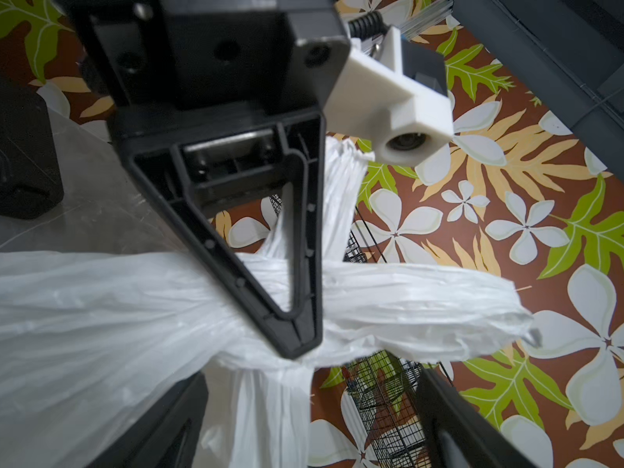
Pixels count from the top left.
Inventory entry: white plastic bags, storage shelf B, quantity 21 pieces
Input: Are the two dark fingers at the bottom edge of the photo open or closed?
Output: They are open, with a clear gap between them.
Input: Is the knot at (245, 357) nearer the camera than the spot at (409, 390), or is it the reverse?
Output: The knot at (245, 357)
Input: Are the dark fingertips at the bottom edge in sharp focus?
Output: No, they look blurry.
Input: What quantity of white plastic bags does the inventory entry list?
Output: 21 pieces
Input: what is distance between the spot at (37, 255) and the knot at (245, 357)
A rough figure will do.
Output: Roughly 8 cm
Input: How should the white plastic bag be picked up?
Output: Grip it firmly by the tied part at the top and lift gently so the thin plastic doesn't tear.
